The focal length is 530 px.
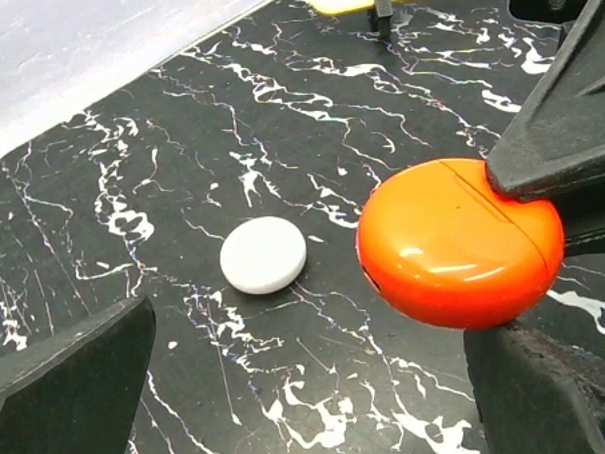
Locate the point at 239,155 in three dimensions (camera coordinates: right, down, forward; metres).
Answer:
(-0.046, -0.052, 0.387)

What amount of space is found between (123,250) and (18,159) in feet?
0.590

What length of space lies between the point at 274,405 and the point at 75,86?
0.385 m

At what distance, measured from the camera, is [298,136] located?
15.26 inches

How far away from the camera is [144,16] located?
51.5 centimetres

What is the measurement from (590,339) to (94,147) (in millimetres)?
384

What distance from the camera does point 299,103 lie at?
16.38 inches

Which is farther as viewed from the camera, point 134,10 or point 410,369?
point 134,10

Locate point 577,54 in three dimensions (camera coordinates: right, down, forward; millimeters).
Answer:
(75, -47, 143)

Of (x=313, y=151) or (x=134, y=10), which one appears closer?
(x=313, y=151)

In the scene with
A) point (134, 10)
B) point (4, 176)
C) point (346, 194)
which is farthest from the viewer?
point (134, 10)

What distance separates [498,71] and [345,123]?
12.1 cm

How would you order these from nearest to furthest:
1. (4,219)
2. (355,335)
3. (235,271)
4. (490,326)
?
(490,326)
(355,335)
(235,271)
(4,219)

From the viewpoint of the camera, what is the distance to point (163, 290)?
0.313 m

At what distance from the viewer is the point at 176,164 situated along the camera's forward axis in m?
0.396

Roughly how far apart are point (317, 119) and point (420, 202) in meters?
0.282

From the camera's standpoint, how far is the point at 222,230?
0.337m

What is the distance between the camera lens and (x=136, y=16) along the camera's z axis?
51.0 cm

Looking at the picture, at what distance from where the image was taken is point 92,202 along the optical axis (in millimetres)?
387

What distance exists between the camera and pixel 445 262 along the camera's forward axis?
0.113 metres

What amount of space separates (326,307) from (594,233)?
161 millimetres

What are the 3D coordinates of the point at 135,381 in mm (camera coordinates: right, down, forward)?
(-44, 40, 136)
